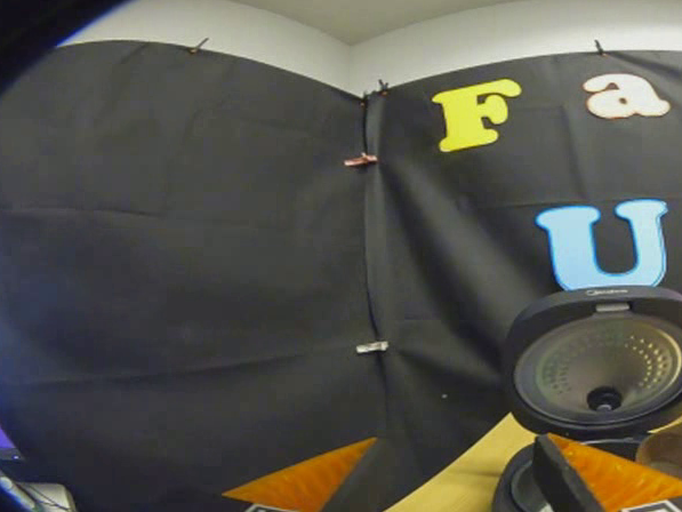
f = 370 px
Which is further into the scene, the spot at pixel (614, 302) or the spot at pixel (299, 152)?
the spot at pixel (299, 152)

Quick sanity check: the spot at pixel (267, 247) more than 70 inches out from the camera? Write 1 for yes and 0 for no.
0

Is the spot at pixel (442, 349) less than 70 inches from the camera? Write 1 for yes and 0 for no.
1

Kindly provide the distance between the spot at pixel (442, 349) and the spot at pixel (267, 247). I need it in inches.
23.0 inches

